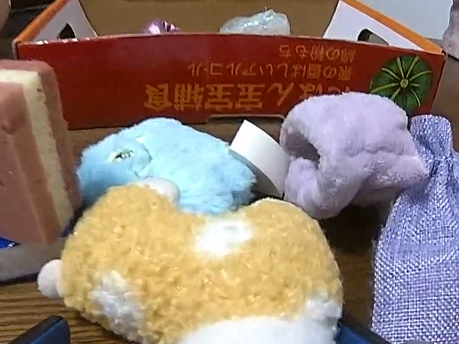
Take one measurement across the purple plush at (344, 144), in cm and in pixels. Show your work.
True size ≈ 5.4 cm
Edges: (330, 94), (362, 205)
Size in pixels = √((362 - 330)² + (205 - 94)²) = 116 px
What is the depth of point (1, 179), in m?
0.146
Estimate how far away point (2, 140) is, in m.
0.132
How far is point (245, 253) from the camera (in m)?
0.124
